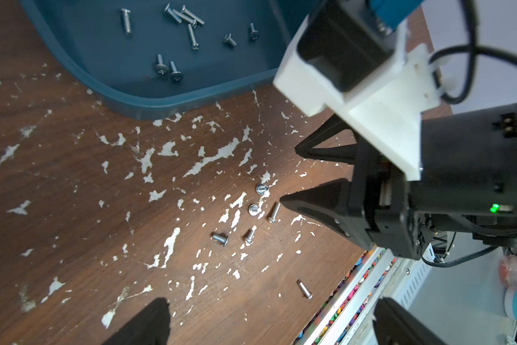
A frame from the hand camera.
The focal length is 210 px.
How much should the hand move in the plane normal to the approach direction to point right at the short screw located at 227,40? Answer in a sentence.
You'd go 0.044 m to the left and 0.117 m up.
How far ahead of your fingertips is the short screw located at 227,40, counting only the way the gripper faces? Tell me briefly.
Around 0.208 m to go.
